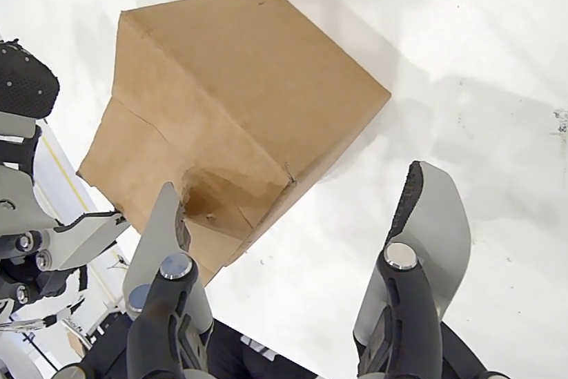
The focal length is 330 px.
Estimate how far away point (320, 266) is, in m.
0.251
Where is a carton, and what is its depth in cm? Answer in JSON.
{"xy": [241, 88], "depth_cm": 11.0}
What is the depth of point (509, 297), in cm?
16.4
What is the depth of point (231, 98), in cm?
10.6
